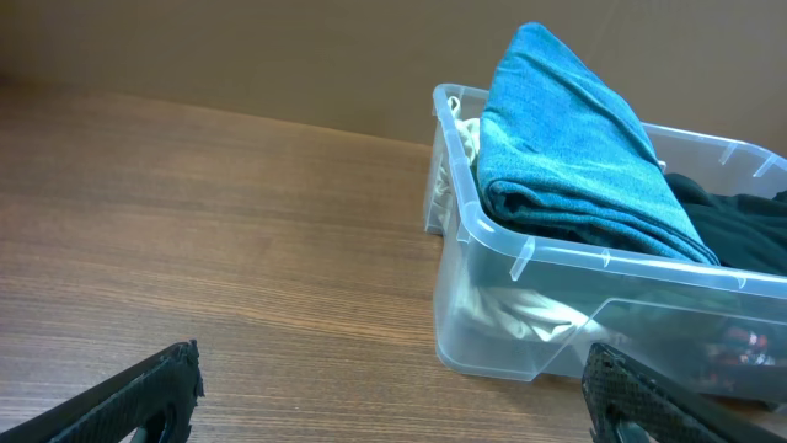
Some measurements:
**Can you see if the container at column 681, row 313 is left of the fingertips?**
No.

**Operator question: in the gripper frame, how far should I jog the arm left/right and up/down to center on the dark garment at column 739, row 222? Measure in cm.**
Go 30.2 centimetres right and 7.9 centimetres down.

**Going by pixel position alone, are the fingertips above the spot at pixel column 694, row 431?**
Yes.

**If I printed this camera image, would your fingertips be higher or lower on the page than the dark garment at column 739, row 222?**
The fingertips are lower in the camera image.

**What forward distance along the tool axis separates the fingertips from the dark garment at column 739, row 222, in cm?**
Approx. 24.0 centimetres.

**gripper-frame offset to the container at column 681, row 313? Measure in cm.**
It's 17.6 centimetres right, 8.3 centimetres down and 12.2 centimetres forward.

